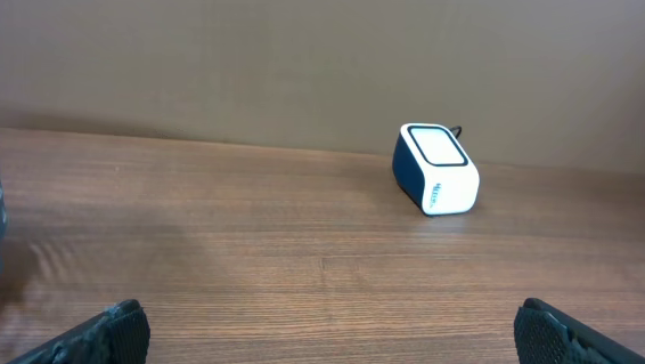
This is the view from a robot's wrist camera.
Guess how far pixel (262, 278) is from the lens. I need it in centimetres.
Approximately 34.9cm.
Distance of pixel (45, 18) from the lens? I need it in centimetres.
About 51.2cm.
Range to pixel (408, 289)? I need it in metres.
I'd say 0.362m.
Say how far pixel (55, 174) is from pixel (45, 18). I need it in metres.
~0.222m
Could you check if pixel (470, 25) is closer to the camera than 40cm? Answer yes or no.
No
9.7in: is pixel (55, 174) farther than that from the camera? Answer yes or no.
Yes
